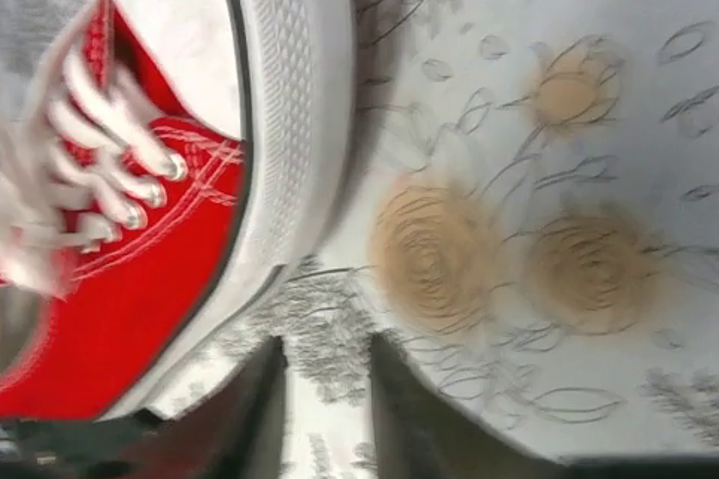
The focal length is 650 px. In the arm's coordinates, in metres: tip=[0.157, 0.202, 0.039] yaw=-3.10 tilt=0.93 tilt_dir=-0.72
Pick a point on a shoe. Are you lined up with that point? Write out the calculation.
Shoe: pixel (149, 197)
Going straight down, the gripper lands at: (419, 308)
Error right in the picture ≈ -0.063 m
Error up in the picture ≈ 0.029 m
Picture right, in the arm's axes = (cos(yaw), sin(yaw)) = (cos(-3.10), sin(-3.10)) = (-0.999, -0.042)
Picture up, in the arm's axes = (-sin(yaw), cos(yaw)) = (0.042, -0.999)
Move = error right × picture right + error up × picture up = -0.063 × (-0.999, -0.042) + 0.029 × (0.042, -0.999) = (0.064, -0.026) m
Goal = tip + move = (0.157, 0.202) + (0.064, -0.026) = (0.221, 0.176) m
Distance to move = √(0.064² + (-0.026)²) = 0.069 m
Lined up (within 0.02 m)? 0.069 ≥ 0.02, so no
